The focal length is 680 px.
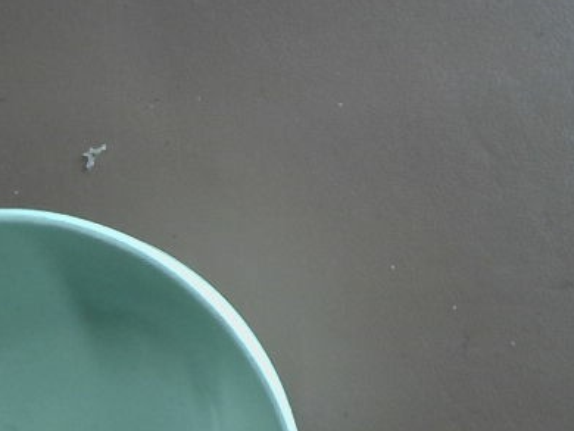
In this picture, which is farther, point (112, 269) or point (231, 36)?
point (231, 36)

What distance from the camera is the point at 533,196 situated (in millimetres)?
195

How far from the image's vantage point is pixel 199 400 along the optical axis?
200mm

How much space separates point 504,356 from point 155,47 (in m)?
0.138

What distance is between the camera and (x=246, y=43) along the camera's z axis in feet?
0.663

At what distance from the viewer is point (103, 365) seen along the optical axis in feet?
0.671

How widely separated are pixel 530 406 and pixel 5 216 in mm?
150

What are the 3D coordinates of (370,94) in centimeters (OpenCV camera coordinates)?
(2.5, -3.6, 19.9)

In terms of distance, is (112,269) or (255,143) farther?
(255,143)

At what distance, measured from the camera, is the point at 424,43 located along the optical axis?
196mm

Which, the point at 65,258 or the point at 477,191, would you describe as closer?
the point at 65,258

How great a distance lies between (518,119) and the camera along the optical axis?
19.4 centimetres

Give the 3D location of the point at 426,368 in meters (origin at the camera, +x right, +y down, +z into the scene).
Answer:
(0.041, 0.044, 0.201)

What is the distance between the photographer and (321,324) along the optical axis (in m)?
0.204

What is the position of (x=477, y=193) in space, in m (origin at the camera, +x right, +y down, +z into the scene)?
(0.055, -0.006, 0.197)

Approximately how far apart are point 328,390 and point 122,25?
0.126m

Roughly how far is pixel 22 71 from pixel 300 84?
8.7 centimetres

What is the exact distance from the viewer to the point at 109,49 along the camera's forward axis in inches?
8.15

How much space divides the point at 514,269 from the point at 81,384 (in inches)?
5.14

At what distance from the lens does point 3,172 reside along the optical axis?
0.213 m
